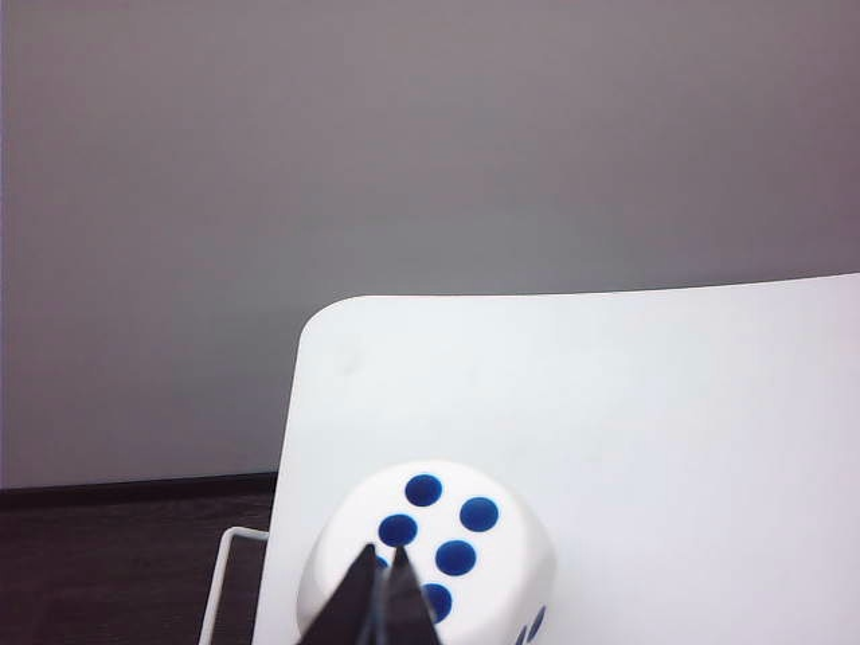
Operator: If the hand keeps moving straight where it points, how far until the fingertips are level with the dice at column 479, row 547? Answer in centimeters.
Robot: 9.0 cm
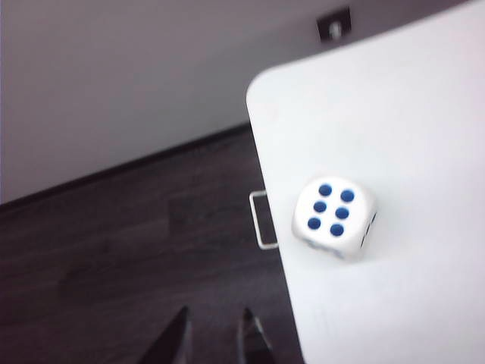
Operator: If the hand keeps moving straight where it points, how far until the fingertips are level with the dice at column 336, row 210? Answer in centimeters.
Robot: 25.2 cm
